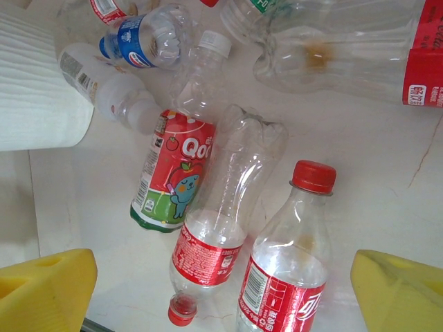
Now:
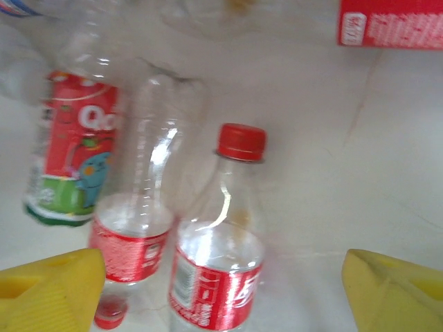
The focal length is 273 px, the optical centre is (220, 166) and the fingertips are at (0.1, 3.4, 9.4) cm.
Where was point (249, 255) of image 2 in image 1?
[312, 276]
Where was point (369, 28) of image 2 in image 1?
[431, 95]
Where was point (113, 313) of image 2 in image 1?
[185, 312]
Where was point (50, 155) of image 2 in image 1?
[156, 174]
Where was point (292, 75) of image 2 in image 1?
[362, 123]
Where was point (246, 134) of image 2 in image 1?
[318, 170]
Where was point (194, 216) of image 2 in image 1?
[266, 235]
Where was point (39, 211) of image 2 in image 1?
[142, 216]
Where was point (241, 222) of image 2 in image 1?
[307, 246]
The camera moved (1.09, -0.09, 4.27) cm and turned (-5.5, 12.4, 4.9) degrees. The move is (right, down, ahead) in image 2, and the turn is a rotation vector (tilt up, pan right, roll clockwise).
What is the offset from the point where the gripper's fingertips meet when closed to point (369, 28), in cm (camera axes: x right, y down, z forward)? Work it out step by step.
Match in image 1: (431, 95)
Lens distortion: small
With the camera's turn undone = (431, 95) rotated by (5.5, -12.4, -4.9) degrees = (347, 63)
Parallax in y = 63 - 28 = 35 px
Pixels from centre = 63 - 166 = -103 px
Depth = (focal length * move down - pixels from centre * move ahead) / parallax = (273 * (-0.09) - (-103) * 4.27) / 35 = (-24.57 - (-439.81)) / 35 = 415.24 / 35 = 11.9 cm
Right of the camera = (x - centre x) * depth / focal length = (369 - 220) * 11.9 / 273 = 6.5 cm
Down from the camera = (y - centre y) * depth / focal length = (28 - 166) * 11.9 / 273 = -6.0 cm
Offset = (right, down, depth) - fingertips = (6.5, -6.0, 11.9) - (0.1, 3.4, 9.4) = (6.4, -9.4, 2.5) cm
Between the fingers? no
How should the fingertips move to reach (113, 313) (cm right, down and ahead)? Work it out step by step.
Match in image 1: (185, 312)
Lens distortion: small, but the point shifts too little to triangulate reliably
Depth: about 25.0 cm
Right of the camera: about -9.9 cm
Down from the camera: about 13.7 cm
Offset = (right, down, depth) - fingertips = (-9.9, 13.7, 25.0) - (0.1, 3.4, 9.4) = (-10.0, 10.3, 15.6) cm
Between the fingers? no
